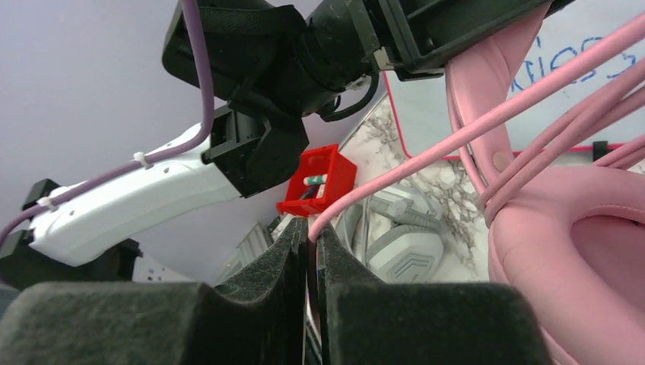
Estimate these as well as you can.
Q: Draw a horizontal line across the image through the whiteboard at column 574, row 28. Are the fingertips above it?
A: No.
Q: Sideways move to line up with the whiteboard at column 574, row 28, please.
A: 10.8 in to the right.
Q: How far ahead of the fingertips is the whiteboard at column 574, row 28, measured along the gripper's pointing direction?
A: 10.6 in.
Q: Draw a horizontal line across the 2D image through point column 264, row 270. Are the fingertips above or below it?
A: Above.
